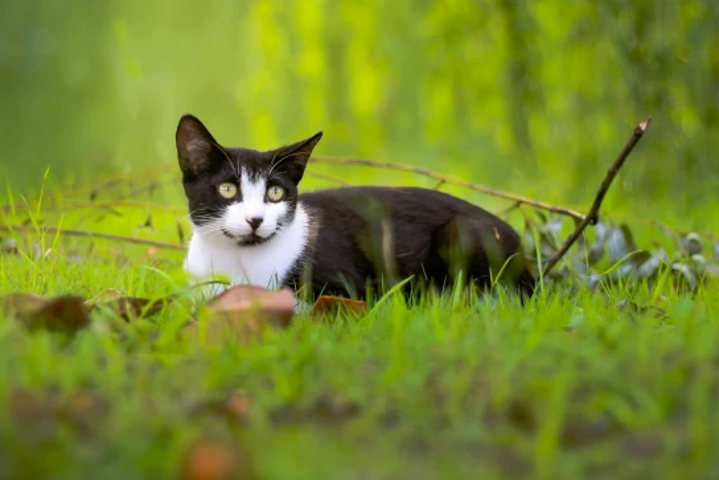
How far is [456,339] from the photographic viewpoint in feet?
6.84

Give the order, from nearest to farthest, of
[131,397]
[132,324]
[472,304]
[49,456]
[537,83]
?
[49,456] → [131,397] → [132,324] → [472,304] → [537,83]

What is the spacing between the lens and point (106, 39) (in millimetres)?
7492

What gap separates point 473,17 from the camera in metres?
4.86

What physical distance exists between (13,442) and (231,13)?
7.22 metres

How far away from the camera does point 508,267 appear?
3041mm

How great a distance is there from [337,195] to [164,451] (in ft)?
6.23

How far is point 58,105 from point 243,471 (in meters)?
5.99

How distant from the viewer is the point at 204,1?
26.4 feet

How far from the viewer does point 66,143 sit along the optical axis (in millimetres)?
6423

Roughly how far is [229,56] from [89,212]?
4228mm

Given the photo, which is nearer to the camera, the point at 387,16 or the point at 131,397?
the point at 131,397

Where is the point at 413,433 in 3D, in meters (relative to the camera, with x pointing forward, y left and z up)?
(1.61, -0.08, -0.31)

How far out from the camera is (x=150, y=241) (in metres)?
3.37

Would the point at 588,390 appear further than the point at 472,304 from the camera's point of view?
No

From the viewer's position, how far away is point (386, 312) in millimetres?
2478

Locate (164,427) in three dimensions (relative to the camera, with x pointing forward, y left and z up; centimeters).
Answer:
(151, 29, -28)

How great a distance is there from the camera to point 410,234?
10.3 ft

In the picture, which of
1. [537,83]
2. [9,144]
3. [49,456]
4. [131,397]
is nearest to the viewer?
[49,456]

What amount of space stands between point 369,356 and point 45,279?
45.3 inches

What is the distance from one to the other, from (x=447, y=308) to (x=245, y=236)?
646mm

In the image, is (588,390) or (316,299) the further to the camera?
(316,299)

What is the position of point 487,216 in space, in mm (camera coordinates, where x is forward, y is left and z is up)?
(3200, -402, 76)
